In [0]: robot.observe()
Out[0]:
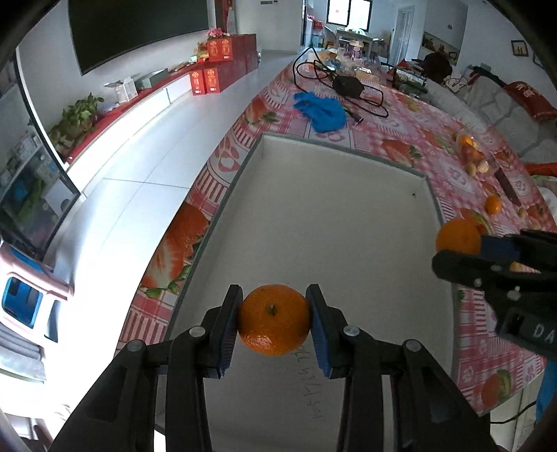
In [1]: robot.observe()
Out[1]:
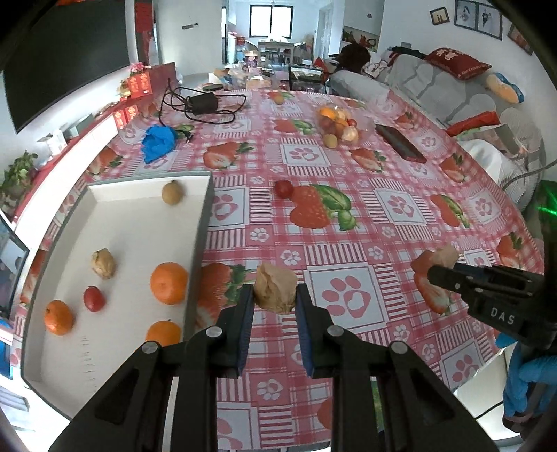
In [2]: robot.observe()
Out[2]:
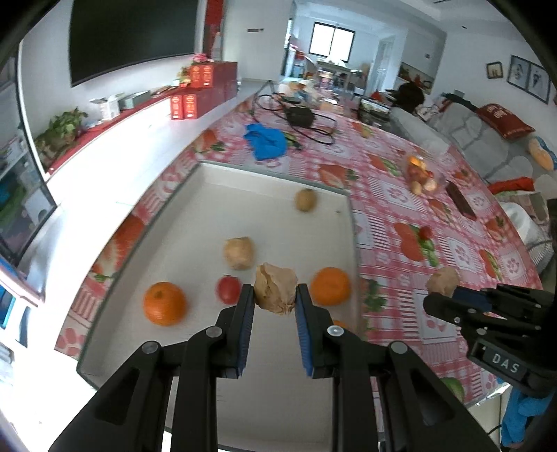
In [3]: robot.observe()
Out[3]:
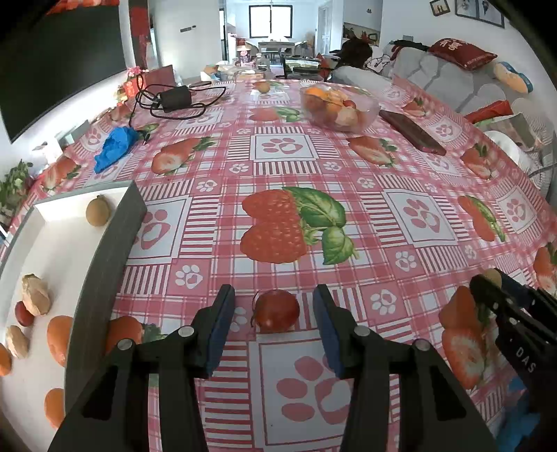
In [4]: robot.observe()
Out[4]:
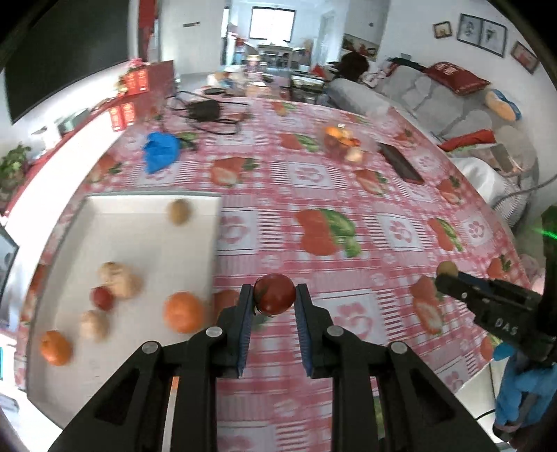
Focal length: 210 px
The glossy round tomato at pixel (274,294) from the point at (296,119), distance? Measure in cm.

Estimated: 52.9 cm.

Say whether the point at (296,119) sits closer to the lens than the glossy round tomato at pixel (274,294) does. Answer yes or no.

no

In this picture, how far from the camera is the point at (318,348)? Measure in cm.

Its depth is about 7.0 cm.

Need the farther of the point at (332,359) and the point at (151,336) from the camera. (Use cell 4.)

The point at (151,336), by depth.

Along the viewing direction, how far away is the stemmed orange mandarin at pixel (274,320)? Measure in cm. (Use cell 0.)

It's about 9.2 cm away.

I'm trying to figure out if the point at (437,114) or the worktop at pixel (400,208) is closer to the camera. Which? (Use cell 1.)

the worktop at pixel (400,208)

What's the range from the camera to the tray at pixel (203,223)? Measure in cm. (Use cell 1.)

The depth is 20.9 cm.

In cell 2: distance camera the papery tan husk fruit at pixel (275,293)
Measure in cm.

It's about 10.4 cm away.

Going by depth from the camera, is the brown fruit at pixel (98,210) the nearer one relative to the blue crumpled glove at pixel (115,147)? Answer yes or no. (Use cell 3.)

yes

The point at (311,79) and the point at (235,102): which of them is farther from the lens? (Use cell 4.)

The point at (311,79), by depth.

